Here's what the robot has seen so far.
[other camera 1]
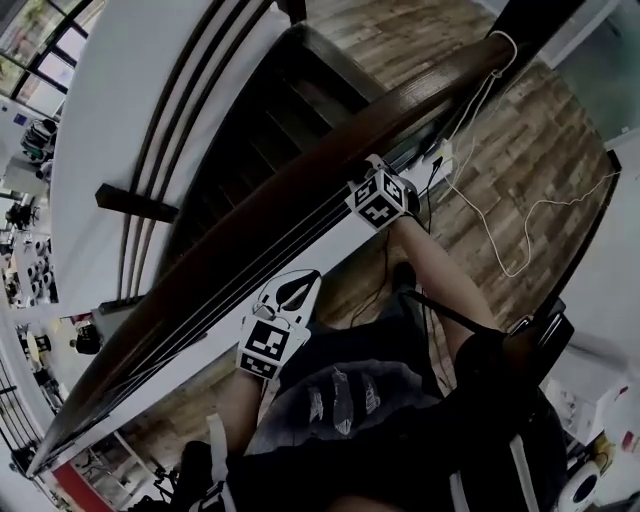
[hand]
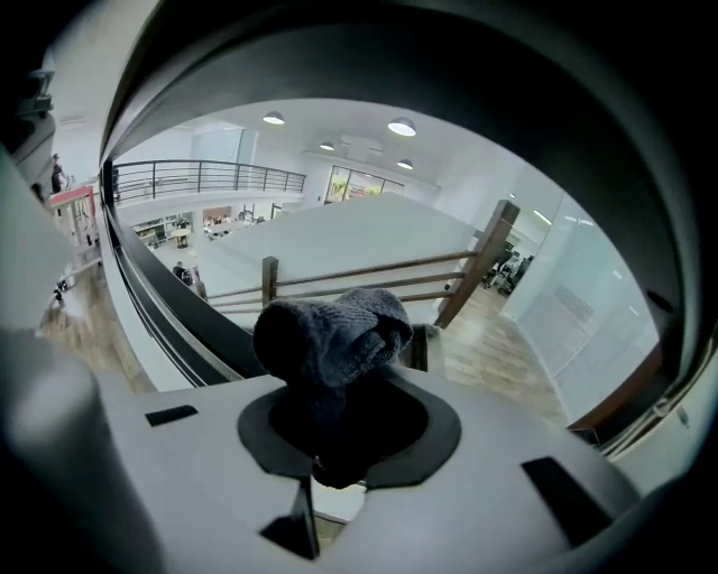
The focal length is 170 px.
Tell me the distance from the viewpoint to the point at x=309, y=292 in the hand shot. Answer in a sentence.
The distance from the camera to the point at x=309, y=292 in the hand shot is 1.91 m.

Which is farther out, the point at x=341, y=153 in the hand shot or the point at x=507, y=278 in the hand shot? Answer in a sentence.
Seen from the camera, of the point at x=341, y=153 in the hand shot and the point at x=507, y=278 in the hand shot the further one is the point at x=341, y=153 in the hand shot.

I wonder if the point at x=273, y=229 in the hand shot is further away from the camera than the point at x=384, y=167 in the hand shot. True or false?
False.

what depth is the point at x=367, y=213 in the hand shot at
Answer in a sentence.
Looking through the camera, the point at x=367, y=213 in the hand shot is about 1.42 m away.

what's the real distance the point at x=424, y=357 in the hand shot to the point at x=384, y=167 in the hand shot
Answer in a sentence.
The estimated distance from the point at x=384, y=167 in the hand shot to the point at x=424, y=357 in the hand shot is 6.79 m.

